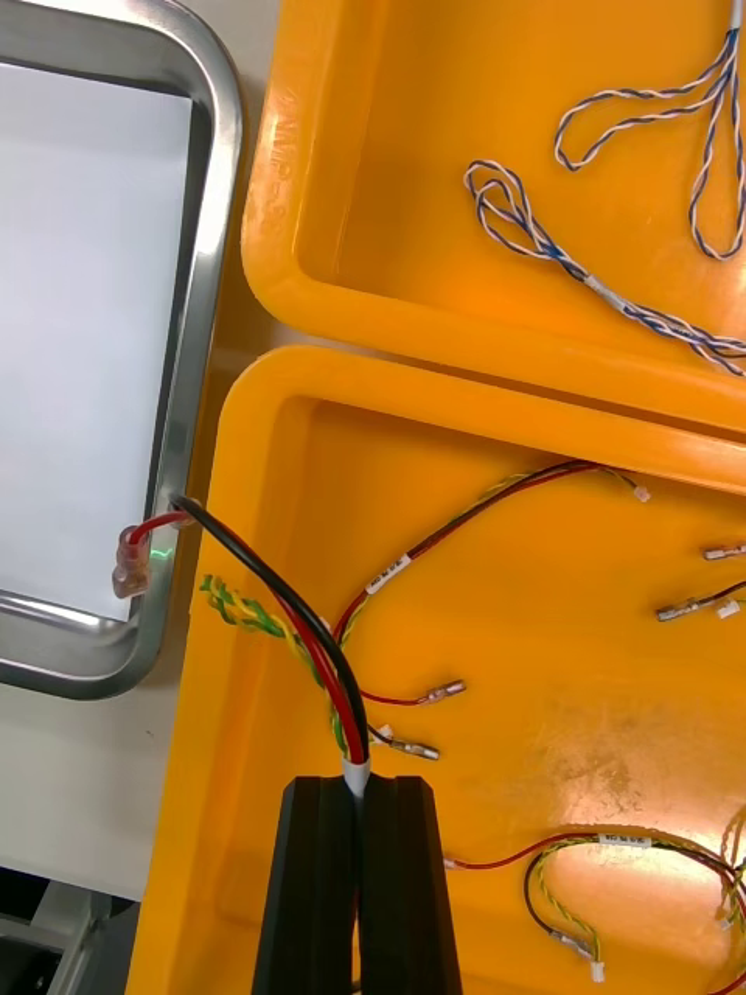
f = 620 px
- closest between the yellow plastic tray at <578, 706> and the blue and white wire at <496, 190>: The blue and white wire
